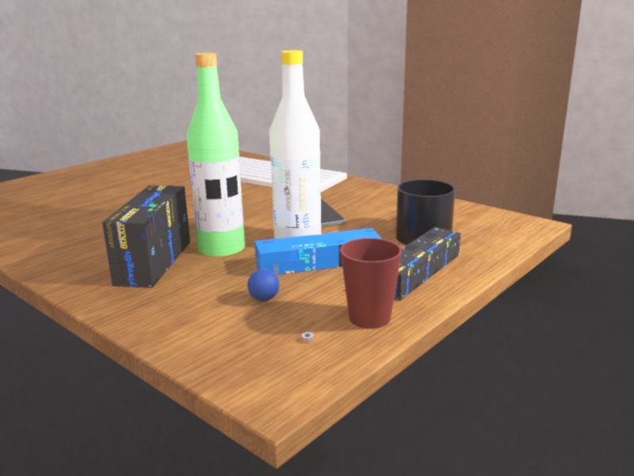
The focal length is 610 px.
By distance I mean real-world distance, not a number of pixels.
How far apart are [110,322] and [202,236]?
22.7cm

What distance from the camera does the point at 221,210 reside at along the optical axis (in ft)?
3.058

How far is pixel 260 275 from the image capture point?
798 millimetres

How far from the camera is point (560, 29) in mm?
2565

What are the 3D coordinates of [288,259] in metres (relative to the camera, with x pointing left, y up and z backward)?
(0.041, -0.030, -0.886)

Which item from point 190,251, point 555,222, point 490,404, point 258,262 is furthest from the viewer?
point 490,404

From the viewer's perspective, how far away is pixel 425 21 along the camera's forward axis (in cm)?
253.1

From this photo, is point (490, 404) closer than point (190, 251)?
No

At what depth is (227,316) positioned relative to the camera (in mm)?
781

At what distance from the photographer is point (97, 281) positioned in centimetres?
88.3

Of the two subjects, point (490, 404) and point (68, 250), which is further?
point (490, 404)

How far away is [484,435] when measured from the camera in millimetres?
1885

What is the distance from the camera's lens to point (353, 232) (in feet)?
3.089

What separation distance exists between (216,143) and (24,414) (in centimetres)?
156.4

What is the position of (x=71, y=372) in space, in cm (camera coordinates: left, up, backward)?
(89.5, -49.0, -223.3)

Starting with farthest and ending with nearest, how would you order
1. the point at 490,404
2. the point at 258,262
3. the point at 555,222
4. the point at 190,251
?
the point at 490,404, the point at 555,222, the point at 190,251, the point at 258,262

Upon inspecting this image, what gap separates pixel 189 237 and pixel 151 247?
0.155m

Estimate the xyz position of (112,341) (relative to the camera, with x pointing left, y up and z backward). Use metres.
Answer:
(0.244, -0.124, -0.732)

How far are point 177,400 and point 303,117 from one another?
0.445 meters

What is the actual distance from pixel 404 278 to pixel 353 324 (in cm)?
10.1

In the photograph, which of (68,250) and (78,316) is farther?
(68,250)

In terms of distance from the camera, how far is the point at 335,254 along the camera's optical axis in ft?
2.962

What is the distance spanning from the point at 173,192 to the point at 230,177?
0.314 feet
